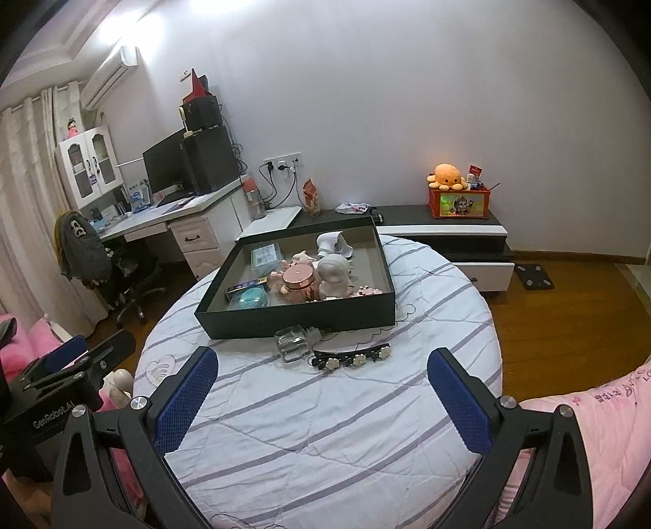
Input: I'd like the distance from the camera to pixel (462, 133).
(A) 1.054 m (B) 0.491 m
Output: A
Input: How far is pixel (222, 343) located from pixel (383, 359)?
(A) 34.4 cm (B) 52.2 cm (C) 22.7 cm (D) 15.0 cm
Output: C
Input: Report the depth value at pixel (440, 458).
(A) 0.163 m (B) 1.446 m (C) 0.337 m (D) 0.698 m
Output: A
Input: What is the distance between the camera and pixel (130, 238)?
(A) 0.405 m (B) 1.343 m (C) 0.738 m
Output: B
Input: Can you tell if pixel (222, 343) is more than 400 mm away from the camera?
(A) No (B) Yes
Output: A
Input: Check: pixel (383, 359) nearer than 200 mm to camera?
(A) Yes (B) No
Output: B
